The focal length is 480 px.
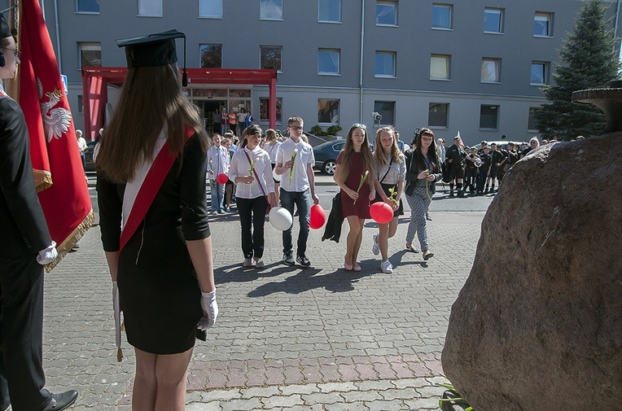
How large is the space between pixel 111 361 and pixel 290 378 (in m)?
1.49

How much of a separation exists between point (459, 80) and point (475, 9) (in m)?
4.85

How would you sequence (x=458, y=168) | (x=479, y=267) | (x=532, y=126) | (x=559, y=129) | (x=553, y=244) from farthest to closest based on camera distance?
1. (x=532, y=126)
2. (x=559, y=129)
3. (x=458, y=168)
4. (x=479, y=267)
5. (x=553, y=244)

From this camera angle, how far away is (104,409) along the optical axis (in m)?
3.20

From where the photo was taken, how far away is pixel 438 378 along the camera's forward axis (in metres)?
3.68

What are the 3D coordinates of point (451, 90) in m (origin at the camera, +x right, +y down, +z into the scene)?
(9.73, -7.95, 33.19)

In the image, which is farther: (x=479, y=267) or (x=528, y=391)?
(x=479, y=267)

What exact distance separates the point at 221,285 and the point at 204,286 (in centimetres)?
384

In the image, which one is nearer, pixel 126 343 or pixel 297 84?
pixel 126 343

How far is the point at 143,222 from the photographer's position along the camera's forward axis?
229 centimetres

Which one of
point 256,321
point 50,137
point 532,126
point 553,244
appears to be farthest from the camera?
point 532,126

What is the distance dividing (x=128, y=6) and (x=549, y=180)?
107 feet

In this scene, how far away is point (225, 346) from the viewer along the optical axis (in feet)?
13.9

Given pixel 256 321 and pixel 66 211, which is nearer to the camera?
pixel 66 211

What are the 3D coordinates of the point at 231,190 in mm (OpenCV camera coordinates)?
(-2145, -418, 12945)

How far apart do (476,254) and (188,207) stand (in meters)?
1.66

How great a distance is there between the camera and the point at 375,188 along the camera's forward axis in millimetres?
6695

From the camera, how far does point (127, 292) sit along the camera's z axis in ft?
7.75

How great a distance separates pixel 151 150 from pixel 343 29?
3124 cm

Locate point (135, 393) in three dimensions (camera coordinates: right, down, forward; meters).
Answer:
(-0.90, 0.97, 2.46)

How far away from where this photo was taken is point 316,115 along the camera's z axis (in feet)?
104

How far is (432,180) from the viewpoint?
7.75 m

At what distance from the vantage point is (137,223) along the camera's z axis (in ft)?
7.43
